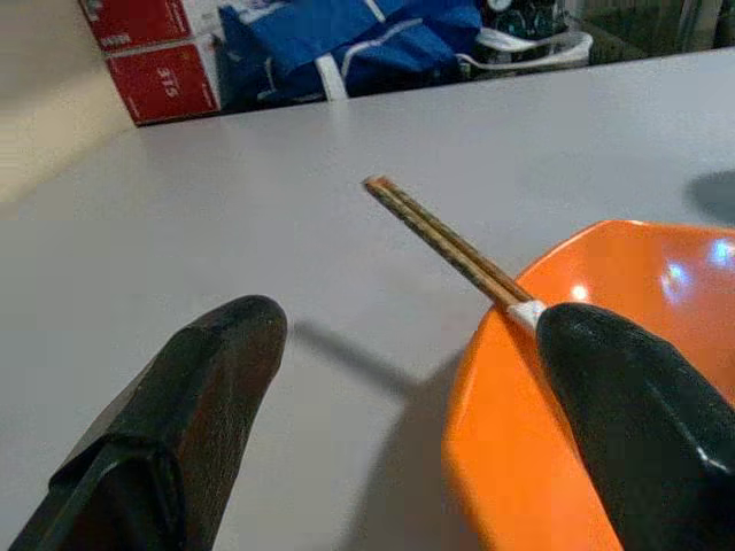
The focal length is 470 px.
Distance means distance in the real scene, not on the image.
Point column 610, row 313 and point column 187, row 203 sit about 0.437m from each other.
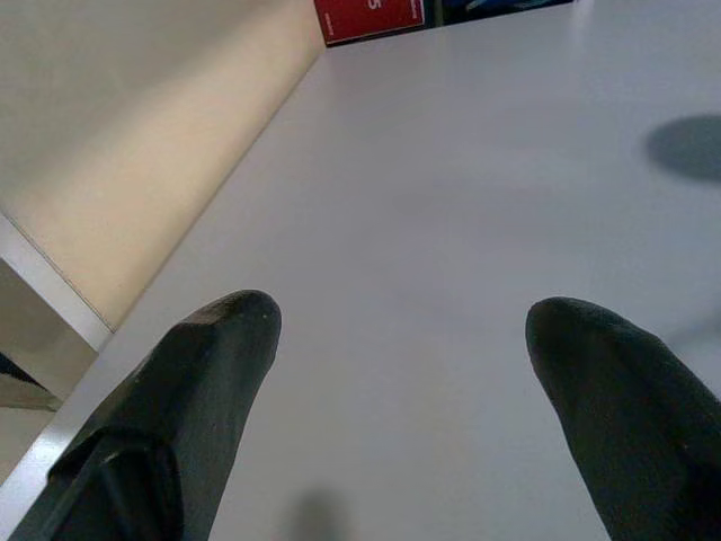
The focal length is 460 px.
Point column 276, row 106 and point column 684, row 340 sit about 0.482m from each other.
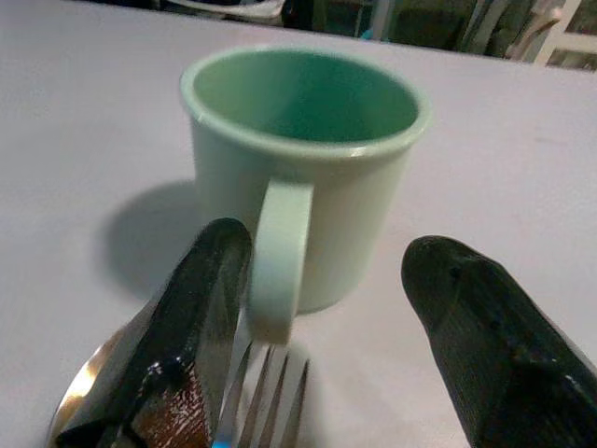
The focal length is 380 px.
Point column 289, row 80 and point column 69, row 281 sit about 0.127m from each other.
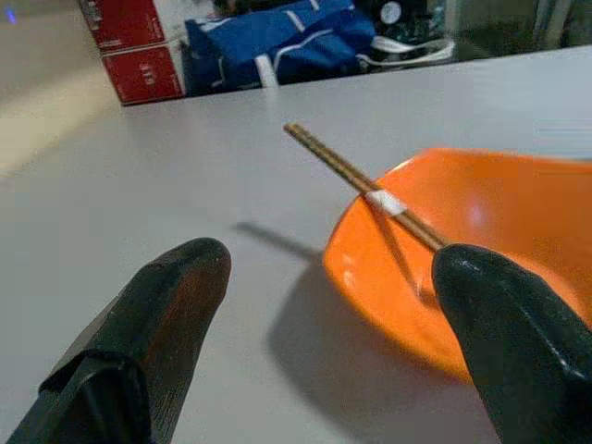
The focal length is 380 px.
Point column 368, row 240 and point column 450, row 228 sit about 0.078m from each other.
